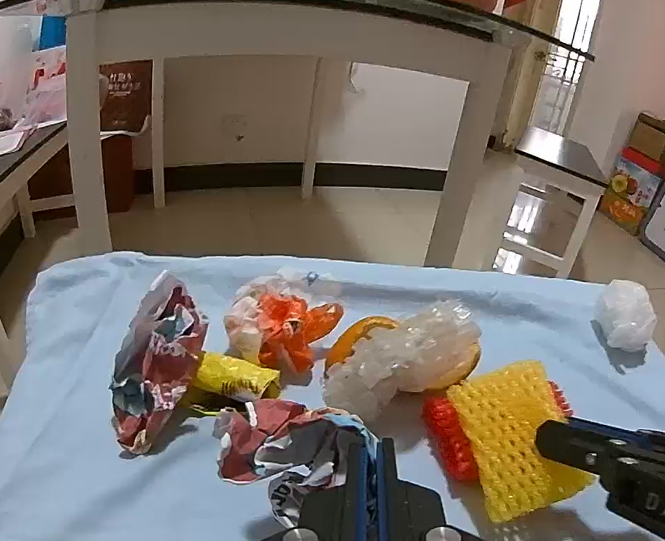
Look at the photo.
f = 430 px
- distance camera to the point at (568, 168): 115 centimeters
